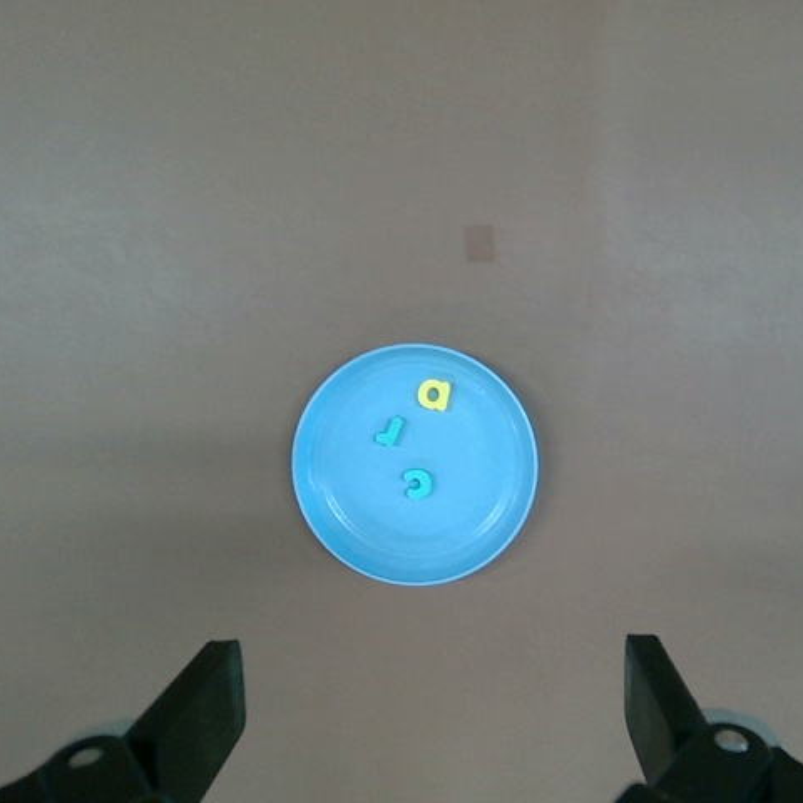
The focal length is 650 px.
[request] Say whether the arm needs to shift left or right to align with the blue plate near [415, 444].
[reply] Left
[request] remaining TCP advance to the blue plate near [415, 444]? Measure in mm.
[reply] 378 millimeters
